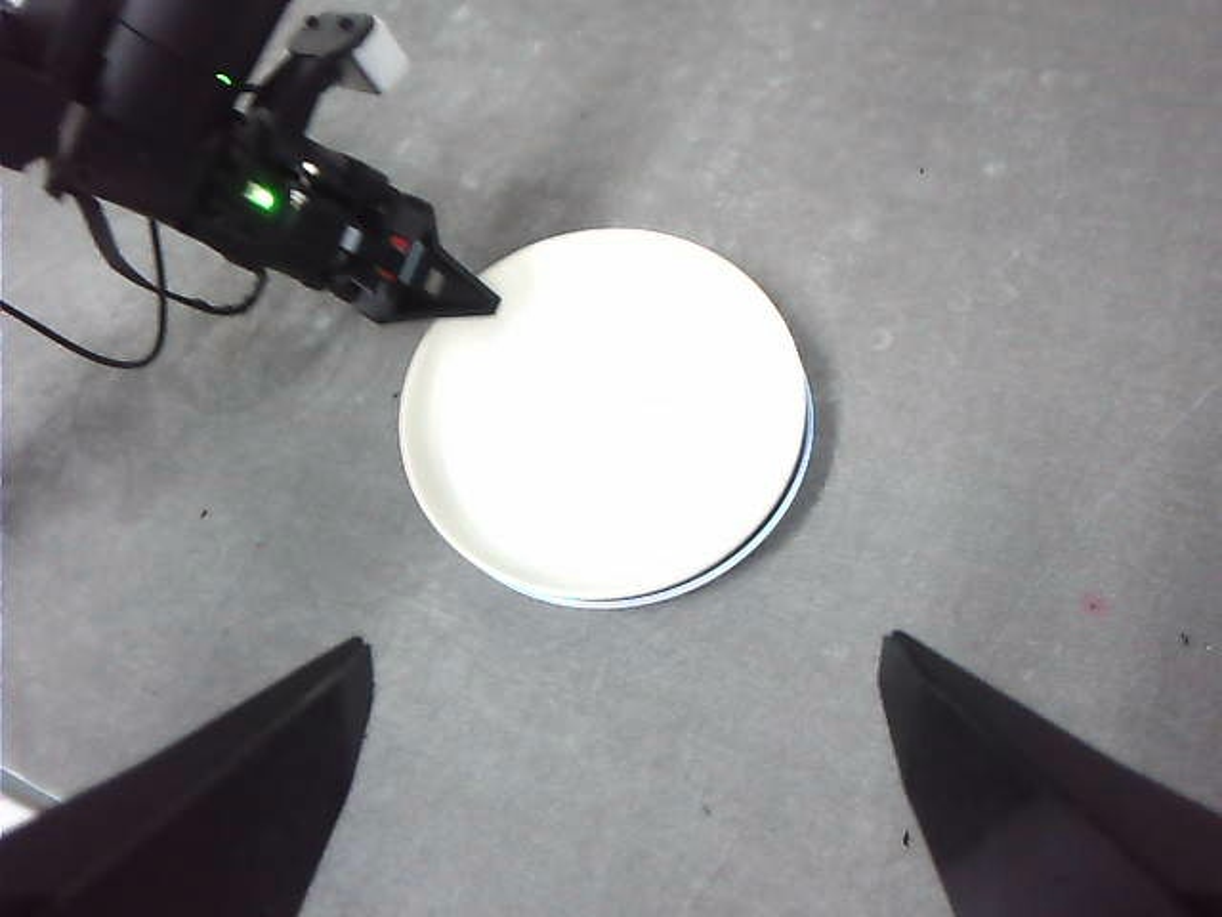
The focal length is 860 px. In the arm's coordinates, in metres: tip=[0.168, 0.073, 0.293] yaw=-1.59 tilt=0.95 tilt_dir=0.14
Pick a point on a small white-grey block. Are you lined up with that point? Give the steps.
Small white-grey block: pixel (359, 54)
Where the gripper would land if lowered vertically: (762, 885)
Gap right in the picture ≈ -0.137 m
Gap up in the picture ≈ 0.303 m
Picture right, in the arm's axes = (cos(yaw), sin(yaw)) = (cos(-1.59), sin(-1.59)) = (-0.019, -1.000)
Picture up, in the arm's axes = (-sin(yaw), cos(yaw)) = (1.000, -0.019)
Move = gap right × picture right + gap up × picture up = -0.137 × (-0.019, -1.000) + 0.303 × (1.000, -0.019) = (0.306, 0.131) m
Target = tip + move = (0.168, 0.073) + (0.306, 0.131) = (0.474, 0.204) m
Distance to move = √(0.306² + 0.131²) = 0.333 m
Lined up (within 0.02 m)? 0.333 ≥ 0.02, so no
